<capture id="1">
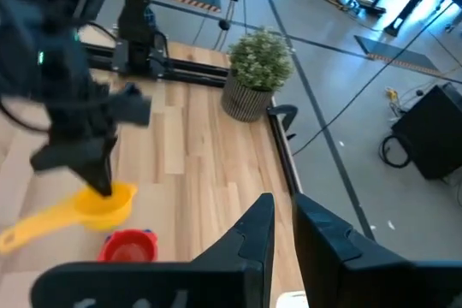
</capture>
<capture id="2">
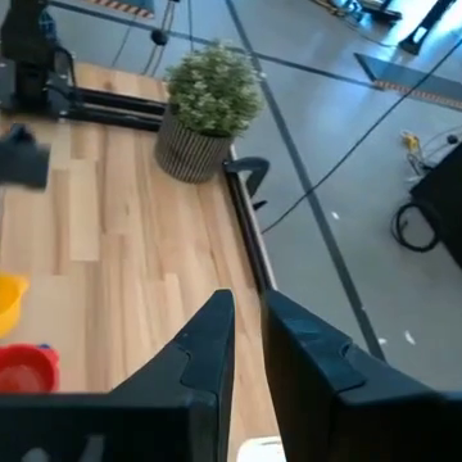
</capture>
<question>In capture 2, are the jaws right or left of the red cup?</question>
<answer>right</answer>
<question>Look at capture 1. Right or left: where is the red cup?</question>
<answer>left</answer>
